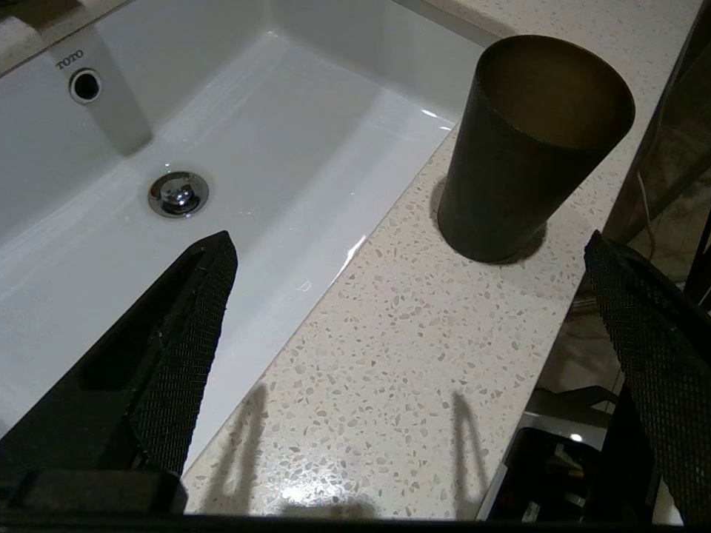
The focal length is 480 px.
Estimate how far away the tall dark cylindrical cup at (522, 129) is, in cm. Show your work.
Real size ≈ 12.4 cm
Opposite edges: (439, 225), (589, 53)
Size in the image = √((589 - 439)² + (225 - 53)²) = 228 px
Depth = focal length × real size / size in the image = 480 × 12.4 / 228 = 26.1 cm
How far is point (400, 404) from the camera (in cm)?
25.8
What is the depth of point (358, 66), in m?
0.531
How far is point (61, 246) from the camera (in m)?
0.434
